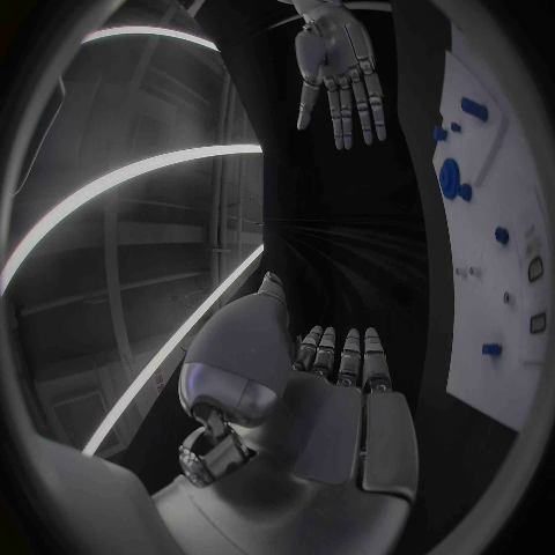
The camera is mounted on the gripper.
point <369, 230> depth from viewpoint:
3.2 ft
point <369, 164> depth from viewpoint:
3.0 ft
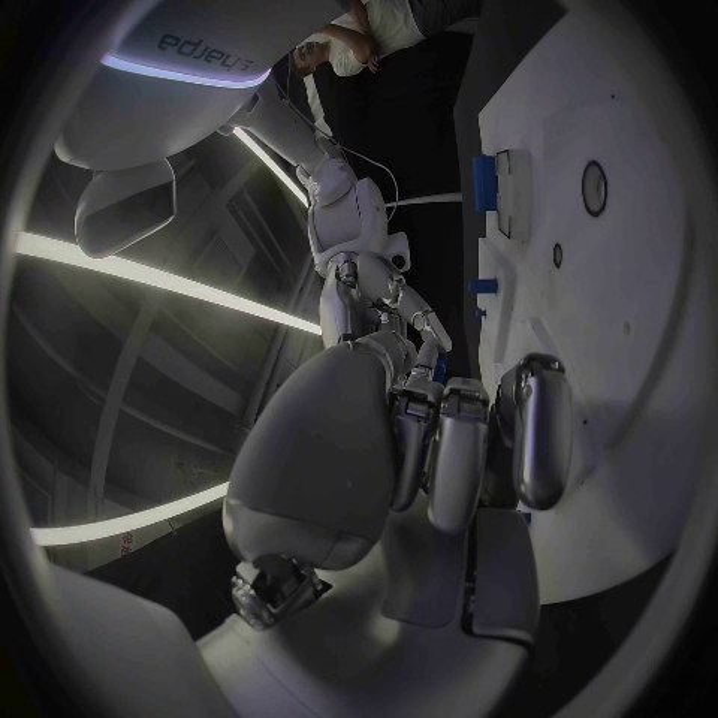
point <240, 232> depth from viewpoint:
6.4 ft
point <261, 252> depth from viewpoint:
7.7 ft
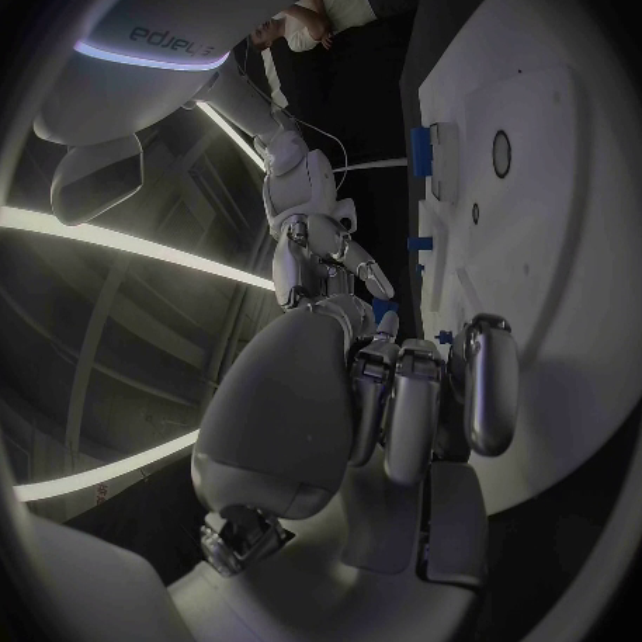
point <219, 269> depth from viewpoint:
5.4 ft
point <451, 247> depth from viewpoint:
0.5 ft
